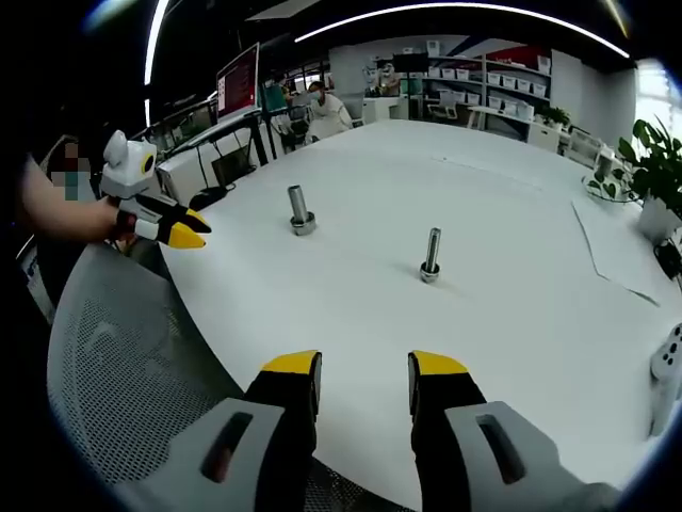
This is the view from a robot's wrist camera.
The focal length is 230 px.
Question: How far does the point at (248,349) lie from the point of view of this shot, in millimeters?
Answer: 186 mm

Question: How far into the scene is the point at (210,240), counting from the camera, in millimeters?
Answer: 344 mm

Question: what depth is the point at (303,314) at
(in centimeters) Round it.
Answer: 21 cm

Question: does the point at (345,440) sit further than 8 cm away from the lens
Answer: yes

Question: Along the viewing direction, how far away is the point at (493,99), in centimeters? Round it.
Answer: 338 cm

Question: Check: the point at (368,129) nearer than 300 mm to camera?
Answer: no

